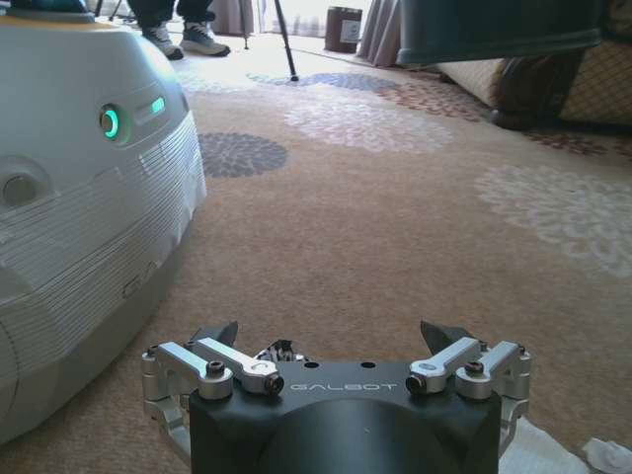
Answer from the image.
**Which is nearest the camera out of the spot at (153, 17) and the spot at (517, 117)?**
spot at (517, 117)

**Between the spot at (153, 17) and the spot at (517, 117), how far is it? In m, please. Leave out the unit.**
1.57

